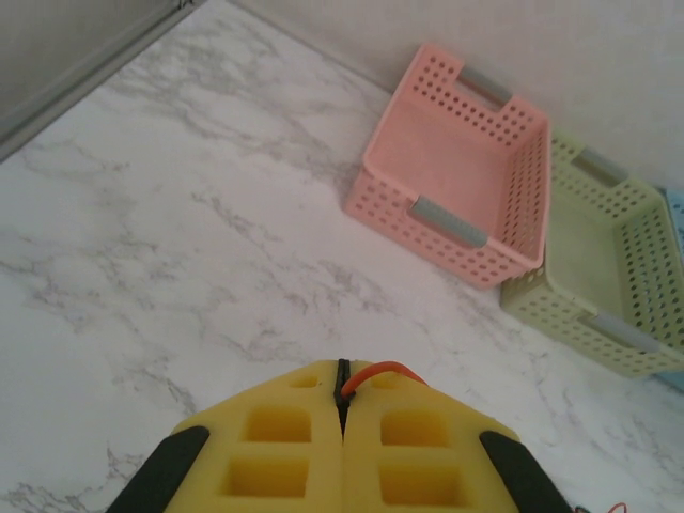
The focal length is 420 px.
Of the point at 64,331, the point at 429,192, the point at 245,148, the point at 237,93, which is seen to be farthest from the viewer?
the point at 429,192

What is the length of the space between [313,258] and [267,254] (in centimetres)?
4.7

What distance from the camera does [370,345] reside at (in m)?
0.39

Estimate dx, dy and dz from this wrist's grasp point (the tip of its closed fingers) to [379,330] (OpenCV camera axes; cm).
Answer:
(3.8, 4.3, 31.1)

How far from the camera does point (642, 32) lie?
1.626ft

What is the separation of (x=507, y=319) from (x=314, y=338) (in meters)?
0.24

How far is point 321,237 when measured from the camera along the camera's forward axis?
0.44 meters

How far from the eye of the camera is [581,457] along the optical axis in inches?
16.53

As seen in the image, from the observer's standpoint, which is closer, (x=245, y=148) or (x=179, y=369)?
(x=179, y=369)

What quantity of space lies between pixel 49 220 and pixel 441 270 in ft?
1.26

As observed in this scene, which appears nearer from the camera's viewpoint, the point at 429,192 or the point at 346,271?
the point at 346,271

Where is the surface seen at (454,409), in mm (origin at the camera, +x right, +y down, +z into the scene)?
(20, 26, 71)

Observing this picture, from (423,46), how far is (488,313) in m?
0.36

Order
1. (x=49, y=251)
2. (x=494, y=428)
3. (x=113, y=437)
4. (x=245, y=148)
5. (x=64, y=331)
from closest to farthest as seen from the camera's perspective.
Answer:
(x=494, y=428)
(x=113, y=437)
(x=64, y=331)
(x=49, y=251)
(x=245, y=148)

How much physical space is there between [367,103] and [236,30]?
20.1 cm

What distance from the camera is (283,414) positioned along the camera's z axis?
7.2cm

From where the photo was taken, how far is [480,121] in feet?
1.99

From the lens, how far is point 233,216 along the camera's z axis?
0.41 meters

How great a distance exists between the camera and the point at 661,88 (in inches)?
21.08

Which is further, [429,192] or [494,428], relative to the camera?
[429,192]

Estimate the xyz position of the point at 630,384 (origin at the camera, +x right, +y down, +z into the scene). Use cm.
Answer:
(35.2, 15.6, 50.0)

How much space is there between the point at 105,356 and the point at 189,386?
65 mm

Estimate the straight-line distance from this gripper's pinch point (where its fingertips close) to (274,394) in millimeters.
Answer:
24

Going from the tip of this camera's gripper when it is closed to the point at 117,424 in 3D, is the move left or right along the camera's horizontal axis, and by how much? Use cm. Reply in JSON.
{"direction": "left", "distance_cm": 15.7}

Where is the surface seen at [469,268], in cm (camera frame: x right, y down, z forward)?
(14.2, 1.4, 45.6)

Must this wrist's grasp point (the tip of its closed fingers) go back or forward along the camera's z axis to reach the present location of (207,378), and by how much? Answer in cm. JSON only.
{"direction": "forward", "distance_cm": 23.0}

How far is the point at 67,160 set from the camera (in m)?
0.37
